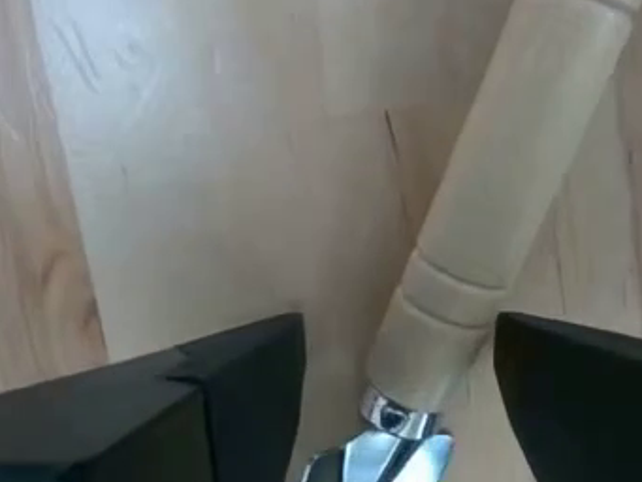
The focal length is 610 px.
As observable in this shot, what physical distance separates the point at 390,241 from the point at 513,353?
0.028 meters

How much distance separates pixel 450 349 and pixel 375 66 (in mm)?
48

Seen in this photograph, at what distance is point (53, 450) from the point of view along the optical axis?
0.042m

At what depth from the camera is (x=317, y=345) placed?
0.371 ft

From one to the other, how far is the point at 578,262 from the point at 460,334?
30 mm

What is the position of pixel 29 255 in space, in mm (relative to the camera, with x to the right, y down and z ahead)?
(-50, 2, 107)

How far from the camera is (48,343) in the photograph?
0.111 meters

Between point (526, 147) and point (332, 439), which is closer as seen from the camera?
point (526, 147)

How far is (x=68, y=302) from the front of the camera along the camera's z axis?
0.109m

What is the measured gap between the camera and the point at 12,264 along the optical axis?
10.7 centimetres

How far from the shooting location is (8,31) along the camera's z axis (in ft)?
0.319

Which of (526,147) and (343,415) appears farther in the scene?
(343,415)

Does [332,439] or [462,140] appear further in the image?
[332,439]

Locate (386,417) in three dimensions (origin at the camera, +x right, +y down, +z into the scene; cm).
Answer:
(1.1, 3.0, 10.4)

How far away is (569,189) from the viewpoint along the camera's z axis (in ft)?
0.351

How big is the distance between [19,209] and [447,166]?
0.073m

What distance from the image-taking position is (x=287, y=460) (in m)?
0.095

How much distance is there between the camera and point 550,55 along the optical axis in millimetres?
89

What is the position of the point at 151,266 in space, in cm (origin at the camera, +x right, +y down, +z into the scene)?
(-3.0, 0.4, 10.8)

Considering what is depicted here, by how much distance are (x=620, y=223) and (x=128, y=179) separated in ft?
0.287
